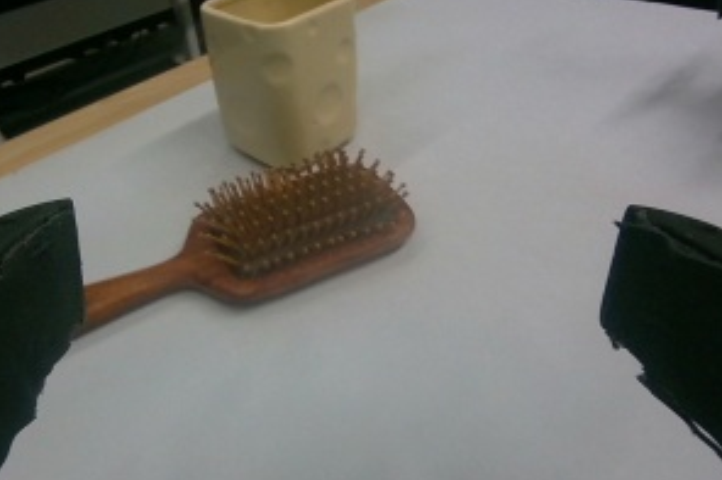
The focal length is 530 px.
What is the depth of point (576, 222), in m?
0.319
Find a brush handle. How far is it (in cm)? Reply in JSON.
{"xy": [115, 296], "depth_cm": 28.4}
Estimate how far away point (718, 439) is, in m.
0.070
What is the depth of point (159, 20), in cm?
213.2
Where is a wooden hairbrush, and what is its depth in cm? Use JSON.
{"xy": [306, 220], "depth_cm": 29.9}
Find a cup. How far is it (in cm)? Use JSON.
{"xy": [308, 15], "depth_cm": 32.0}
